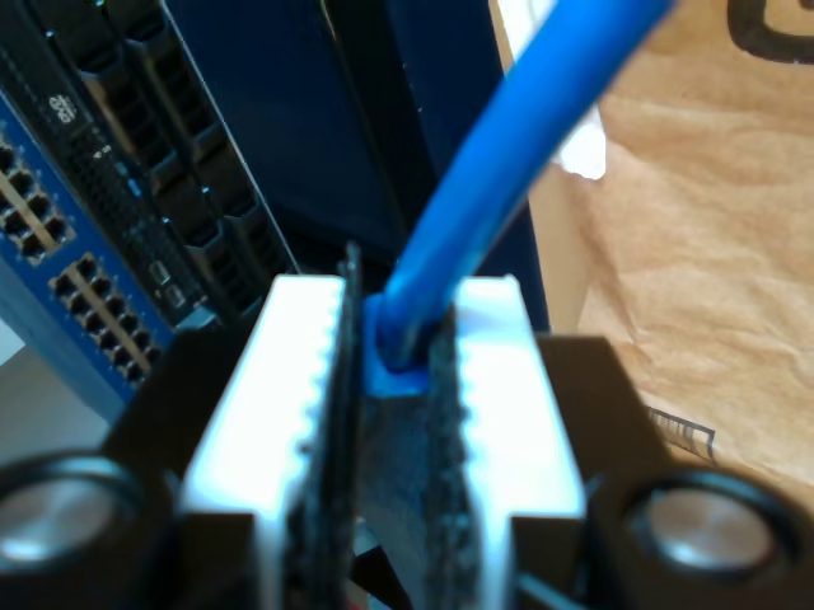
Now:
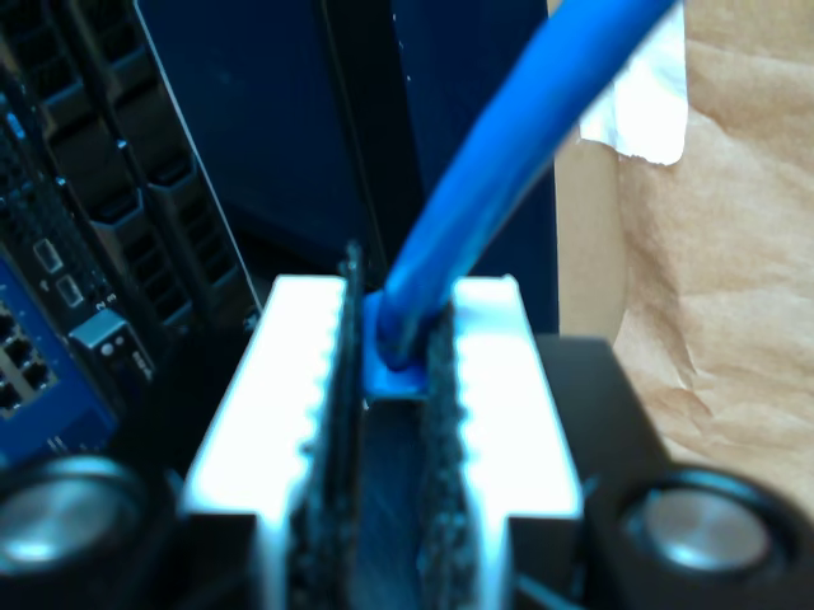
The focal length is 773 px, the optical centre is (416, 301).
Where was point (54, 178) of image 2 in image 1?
[160, 219]
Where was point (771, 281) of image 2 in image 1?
[678, 260]
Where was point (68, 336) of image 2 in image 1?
[175, 327]
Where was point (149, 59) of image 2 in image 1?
[221, 129]
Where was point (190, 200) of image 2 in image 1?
[255, 225]
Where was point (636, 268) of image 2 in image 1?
[589, 254]
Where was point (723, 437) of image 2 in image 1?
[665, 379]
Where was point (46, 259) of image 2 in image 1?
[158, 275]
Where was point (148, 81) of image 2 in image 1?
[220, 144]
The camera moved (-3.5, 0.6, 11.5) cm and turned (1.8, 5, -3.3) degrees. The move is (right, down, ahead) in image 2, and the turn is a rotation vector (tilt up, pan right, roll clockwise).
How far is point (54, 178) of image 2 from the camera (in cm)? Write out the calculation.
Same point in image 1: (160, 219)
Lens distortion: small
With the camera's turn undone = (160, 219) rotated by (-1.8, -5, 3.3) degrees = (88, 224)
Parallax in y = 224 − 178 = 46 px
Pixels from centre = 224 − 301 = -77 px
Depth = (focal length × move down − pixels from centre × move ahead) / parallax = (773 × 0.6 − (-77) × 11.5) / 46 = (463.8 − (-885.5)) / 46 = 1349.3 / 46 = 29.3 cm
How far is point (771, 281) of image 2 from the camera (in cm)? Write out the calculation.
Same point in image 1: (678, 260)
Lens distortion: small
With the camera's turn undone = (678, 260) rotated by (-1.8, -5, 3.3) degrees = (606, 298)
Parallax in x = 606 − 771 = -165 px
Pixels from centre = 606 − 416 = 190 px
Depth = (focal length × move right − pixels from centre × move ahead) / parallax = (773 × (-3.5) − 190 × 11.5) / (-165) = (-2705.5 − 2185) / (-165) = -4890.5 / (-165) = 29.6 cm
